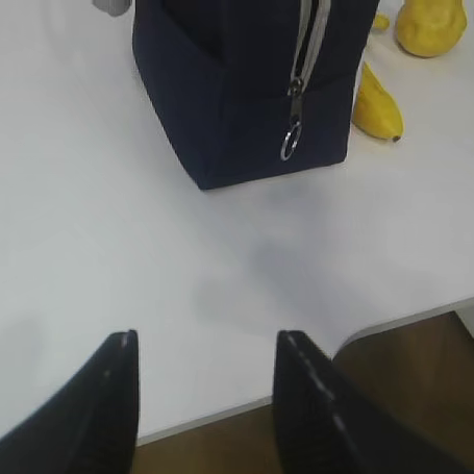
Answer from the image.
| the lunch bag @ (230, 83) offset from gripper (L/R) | 0.019m to the right |
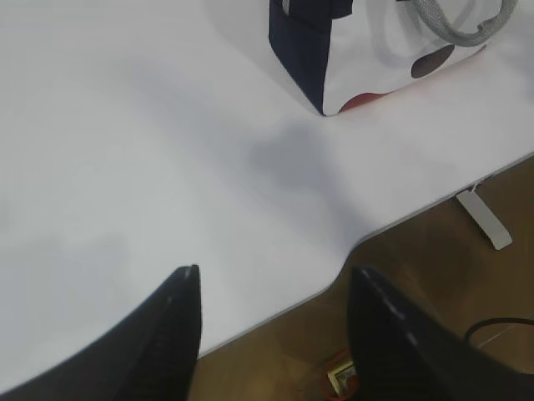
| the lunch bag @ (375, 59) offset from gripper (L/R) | 0.105m to the right |
